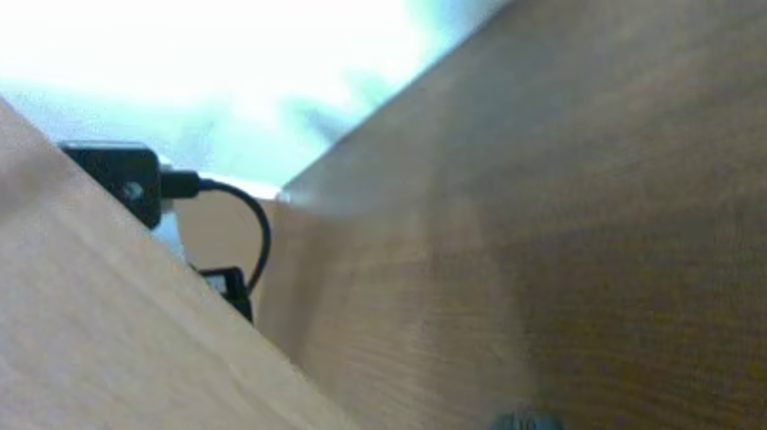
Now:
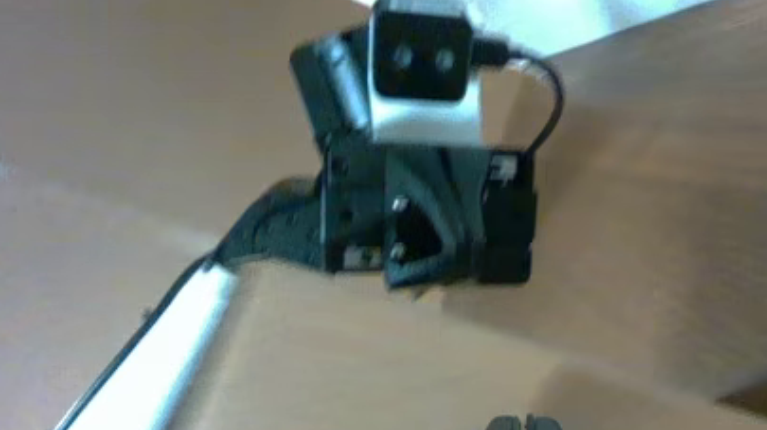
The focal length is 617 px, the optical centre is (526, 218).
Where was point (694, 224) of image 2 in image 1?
[421, 301]
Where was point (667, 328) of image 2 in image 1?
[420, 415]
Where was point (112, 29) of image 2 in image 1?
out of view
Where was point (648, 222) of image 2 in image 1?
[387, 314]
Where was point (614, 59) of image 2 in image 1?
[338, 169]
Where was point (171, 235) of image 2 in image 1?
out of view
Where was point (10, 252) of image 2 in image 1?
out of view
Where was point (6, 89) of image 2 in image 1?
out of view
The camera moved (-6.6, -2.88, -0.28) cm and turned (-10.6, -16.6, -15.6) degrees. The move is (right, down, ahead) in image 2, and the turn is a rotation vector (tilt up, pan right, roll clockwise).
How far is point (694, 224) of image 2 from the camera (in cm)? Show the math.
Same point in image 1: (421, 301)
Lens distortion: small
With the camera's turn undone = (421, 301) rotated by (10.6, 16.6, 15.6) degrees = (597, 180)
Shift in x = 597 − 694 = -97 px
Pixels from centre = 597 − 526 = 71 px
Depth = (focal length × move right − pixels from centre × move ahead) / shift = (617 × (-6.6) − 71 × (-0.28)) / (-97) = (-4072.2 − (-19.88)) / (-97) = -4052.32 / (-97) = 41.8 cm
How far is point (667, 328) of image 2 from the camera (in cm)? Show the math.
Same point in image 1: (420, 415)
Lens distortion: small
With the camera's turn undone = (420, 415) rotated by (10.6, 16.6, 15.6) degrees = (568, 284)
Shift in x = 568 − 667 = -99 px
Pixels from centre = 568 − 526 = 42 px
Depth = (focal length × move right − pixels from centre × move ahead) / shift = (617 × (-6.6) − 42 × (-0.28)) / (-99) = (-4072.2 − (-11.76)) / (-99) = -4060.44 / (-99) = 41.0 cm
